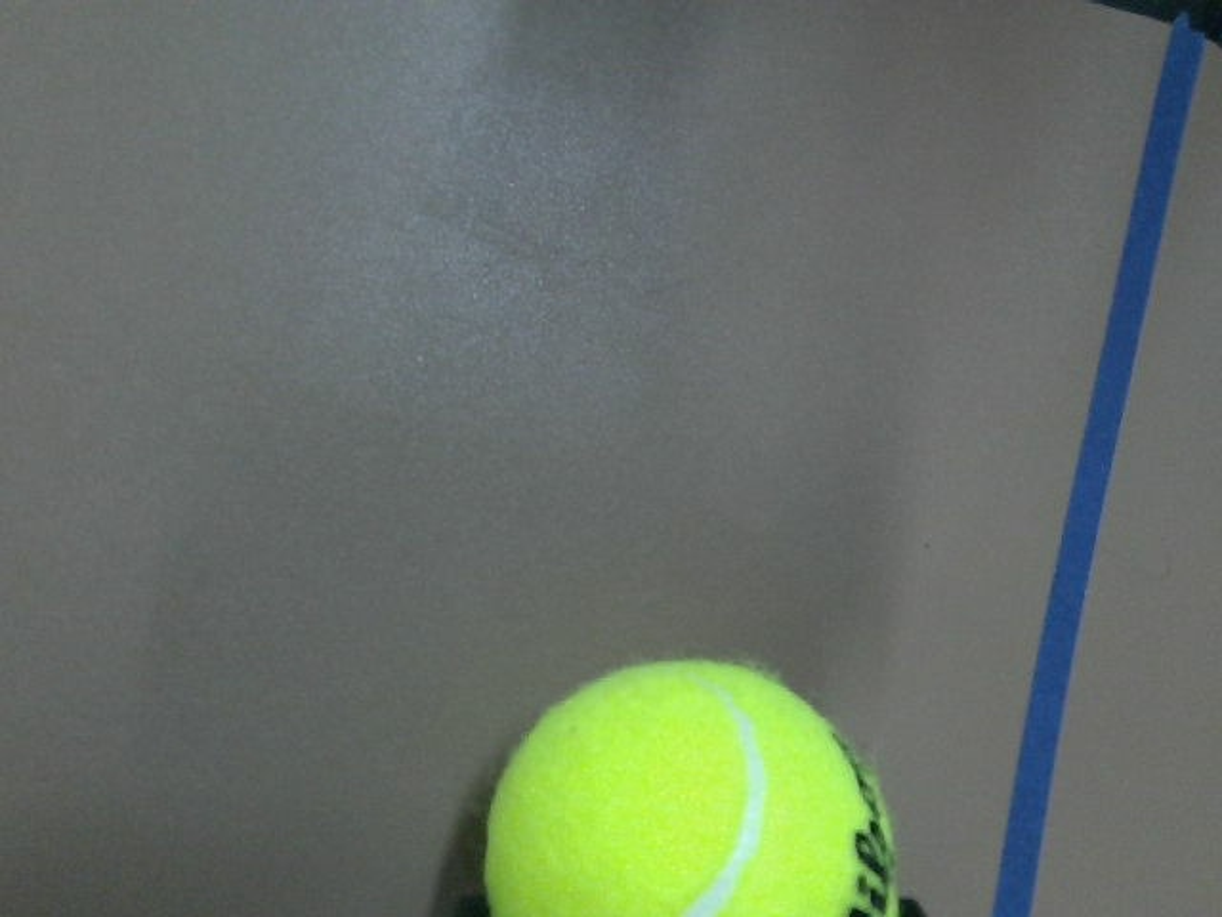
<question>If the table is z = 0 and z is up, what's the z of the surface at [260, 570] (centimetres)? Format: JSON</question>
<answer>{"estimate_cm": 0.0}</answer>
